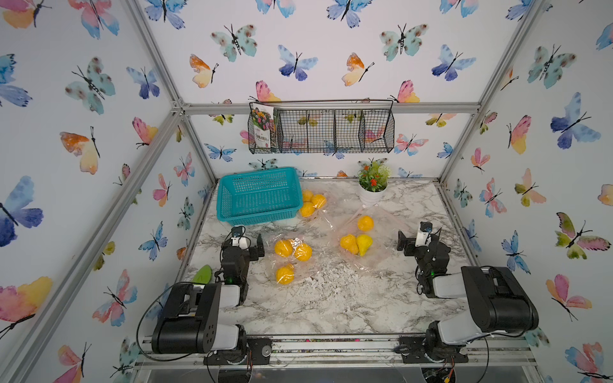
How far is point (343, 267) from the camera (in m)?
0.934
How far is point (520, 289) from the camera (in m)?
0.480
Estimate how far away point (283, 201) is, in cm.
114.1
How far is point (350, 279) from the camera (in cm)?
90.7
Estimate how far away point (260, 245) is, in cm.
84.1
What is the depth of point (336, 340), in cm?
78.1
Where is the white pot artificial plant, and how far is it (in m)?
(373, 181), 1.014 m
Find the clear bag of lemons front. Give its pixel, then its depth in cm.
(290, 257), 90.4 cm
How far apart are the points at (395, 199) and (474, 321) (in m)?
0.722
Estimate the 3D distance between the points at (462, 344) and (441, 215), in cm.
60.4
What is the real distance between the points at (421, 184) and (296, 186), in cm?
63.4
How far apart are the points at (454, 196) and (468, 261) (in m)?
0.344
